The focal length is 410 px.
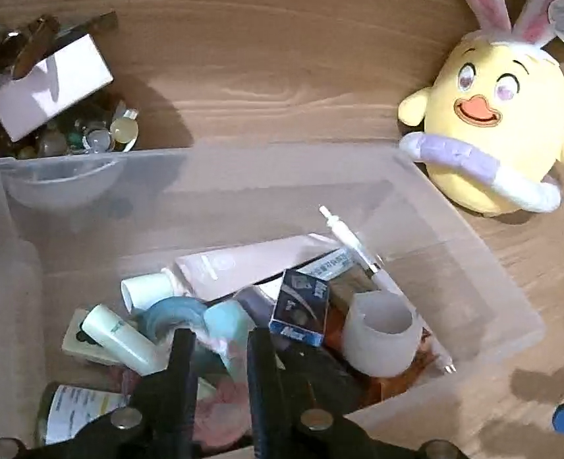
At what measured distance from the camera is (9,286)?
16.2cm

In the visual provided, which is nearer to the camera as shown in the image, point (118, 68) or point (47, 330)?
point (47, 330)

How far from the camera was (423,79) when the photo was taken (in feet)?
1.35

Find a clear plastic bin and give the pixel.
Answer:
[9,209]

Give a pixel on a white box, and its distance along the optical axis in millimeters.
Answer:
[50, 82], 195 millimeters

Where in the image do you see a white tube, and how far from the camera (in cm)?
(259,260), 25.1 cm

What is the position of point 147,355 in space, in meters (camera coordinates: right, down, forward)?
(-0.058, 0.055, 0.164)

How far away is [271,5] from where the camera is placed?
0.968 feet

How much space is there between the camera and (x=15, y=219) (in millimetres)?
188

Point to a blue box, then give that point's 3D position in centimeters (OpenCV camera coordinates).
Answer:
[303,308], at (1.1, 4.0, 20.5)

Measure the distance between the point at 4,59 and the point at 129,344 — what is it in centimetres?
20.2

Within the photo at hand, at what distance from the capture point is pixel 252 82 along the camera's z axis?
0.34m

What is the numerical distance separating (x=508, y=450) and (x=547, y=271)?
0.22m

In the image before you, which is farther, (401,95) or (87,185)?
(401,95)

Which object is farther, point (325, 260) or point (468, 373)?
point (325, 260)

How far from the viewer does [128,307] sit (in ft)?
0.65

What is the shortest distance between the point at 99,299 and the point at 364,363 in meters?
0.15

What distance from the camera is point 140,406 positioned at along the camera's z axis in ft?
0.27

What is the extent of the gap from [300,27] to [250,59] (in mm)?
52

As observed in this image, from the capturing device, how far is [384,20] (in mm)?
344

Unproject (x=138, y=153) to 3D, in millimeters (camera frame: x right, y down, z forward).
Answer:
(-74, -40, 199)

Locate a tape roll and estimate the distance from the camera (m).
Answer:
[382, 329], 0.191 m
